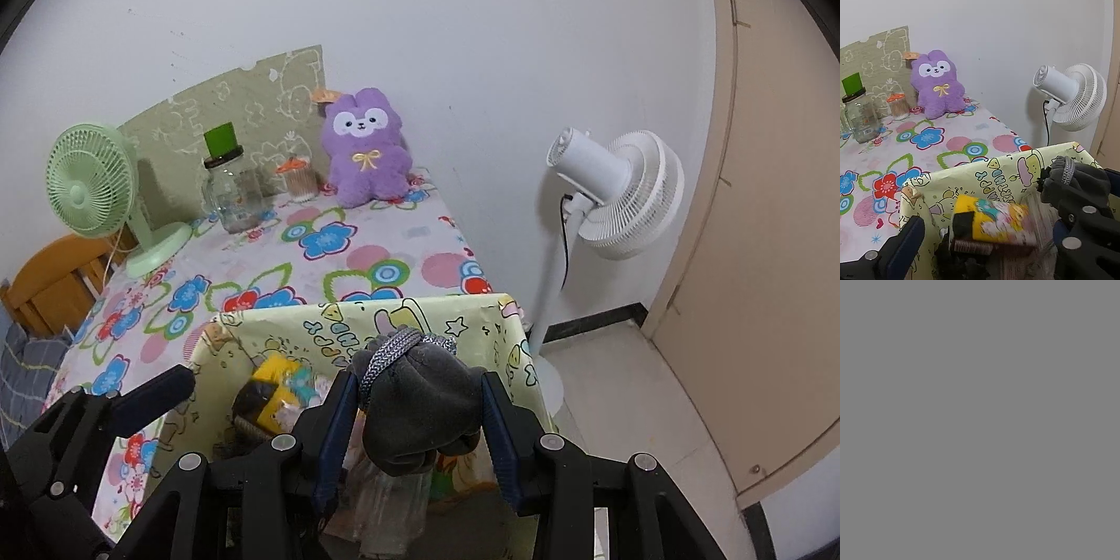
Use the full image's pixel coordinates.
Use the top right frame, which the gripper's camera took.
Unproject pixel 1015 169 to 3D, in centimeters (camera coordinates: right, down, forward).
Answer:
(3.5, 2.9, 18.1)

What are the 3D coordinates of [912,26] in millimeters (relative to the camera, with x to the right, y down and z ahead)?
(-212, -366, 468)

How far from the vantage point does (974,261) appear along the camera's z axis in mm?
125

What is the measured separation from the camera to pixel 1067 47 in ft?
2.377

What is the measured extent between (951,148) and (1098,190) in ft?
0.979

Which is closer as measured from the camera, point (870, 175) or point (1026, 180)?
point (1026, 180)

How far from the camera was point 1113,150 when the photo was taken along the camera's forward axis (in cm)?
97.6

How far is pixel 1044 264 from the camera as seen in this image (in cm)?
12.6

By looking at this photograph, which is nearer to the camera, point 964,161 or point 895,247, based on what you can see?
point 895,247

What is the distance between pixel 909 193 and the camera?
5.98 inches

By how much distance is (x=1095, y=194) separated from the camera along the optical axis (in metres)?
0.105

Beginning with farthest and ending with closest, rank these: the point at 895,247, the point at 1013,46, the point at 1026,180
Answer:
1. the point at 1013,46
2. the point at 1026,180
3. the point at 895,247

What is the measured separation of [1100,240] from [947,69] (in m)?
0.529

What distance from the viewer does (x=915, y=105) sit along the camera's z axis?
0.601 m

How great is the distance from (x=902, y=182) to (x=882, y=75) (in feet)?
1.295

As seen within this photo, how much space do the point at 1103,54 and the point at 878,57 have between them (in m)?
1.099

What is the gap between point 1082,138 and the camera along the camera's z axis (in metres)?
1.151
